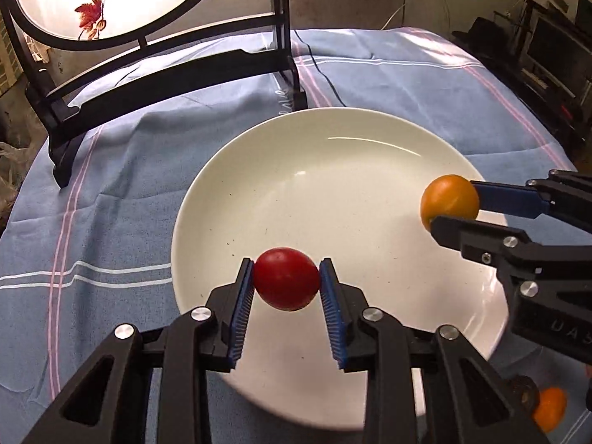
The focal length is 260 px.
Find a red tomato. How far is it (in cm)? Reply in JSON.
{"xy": [286, 278], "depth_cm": 10.9}
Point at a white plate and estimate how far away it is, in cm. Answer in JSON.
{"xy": [331, 162], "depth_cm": 22.7}
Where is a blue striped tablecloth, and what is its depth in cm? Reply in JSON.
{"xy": [102, 179], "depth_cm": 23.8}
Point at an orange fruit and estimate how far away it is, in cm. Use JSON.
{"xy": [449, 200], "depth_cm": 11.8}
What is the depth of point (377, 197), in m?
0.205
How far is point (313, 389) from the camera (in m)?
0.120
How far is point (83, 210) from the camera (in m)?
0.217
